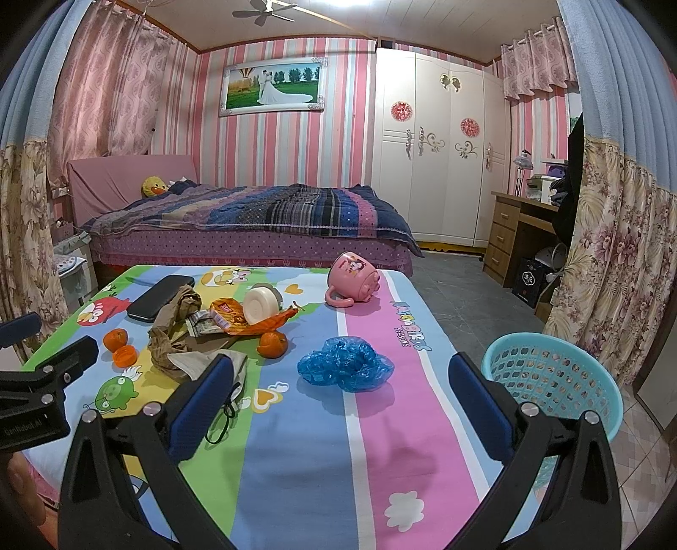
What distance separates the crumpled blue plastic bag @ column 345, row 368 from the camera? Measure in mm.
I'd estimate 262 mm.
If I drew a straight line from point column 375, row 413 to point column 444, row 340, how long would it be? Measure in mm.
Roughly 180 mm in a straight line.
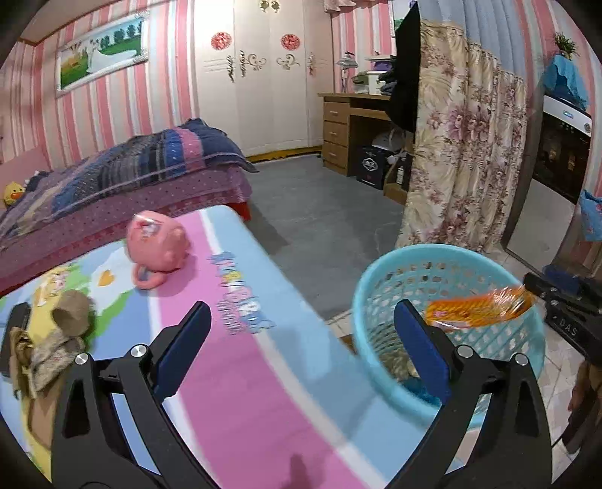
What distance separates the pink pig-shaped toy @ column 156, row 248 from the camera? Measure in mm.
I'd estimate 244 mm.
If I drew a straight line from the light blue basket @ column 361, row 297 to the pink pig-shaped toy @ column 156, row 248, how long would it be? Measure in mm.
Roughly 242 mm in a straight line.
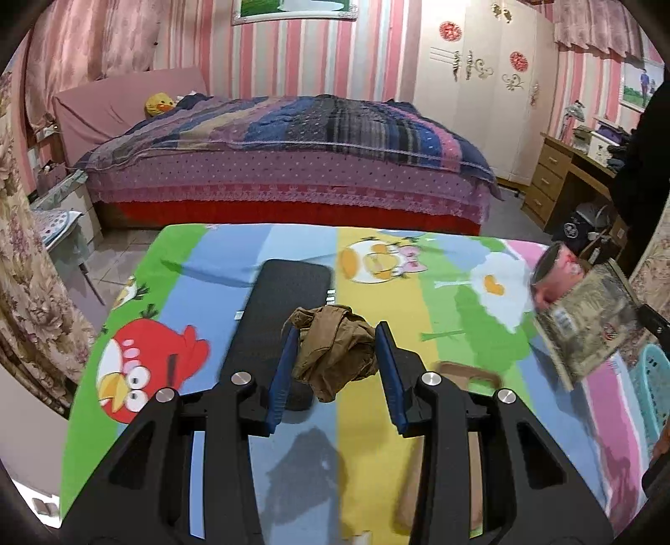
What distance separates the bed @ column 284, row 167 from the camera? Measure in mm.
I'd estimate 917 mm.
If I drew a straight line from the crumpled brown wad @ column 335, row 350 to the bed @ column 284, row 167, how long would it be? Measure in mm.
Roughly 926 mm in a straight line.
